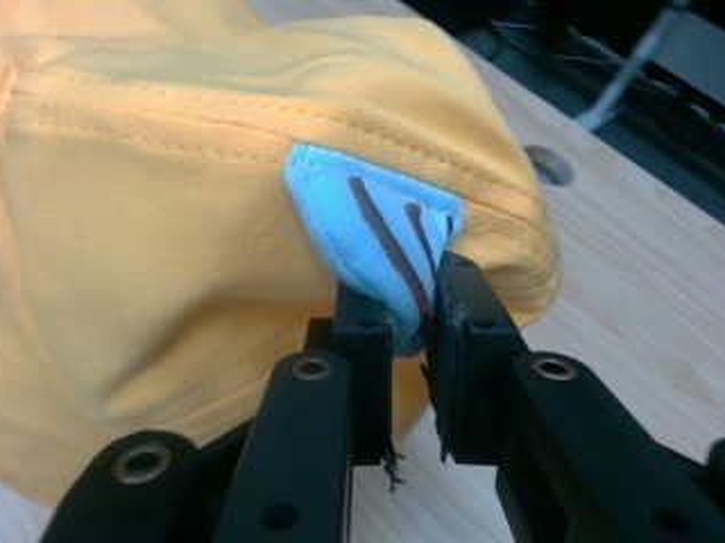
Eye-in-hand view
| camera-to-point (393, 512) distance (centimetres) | 23.3 |
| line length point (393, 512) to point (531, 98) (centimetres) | 40.2 |
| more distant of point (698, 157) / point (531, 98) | point (698, 157) |
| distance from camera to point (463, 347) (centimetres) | 7.9 |
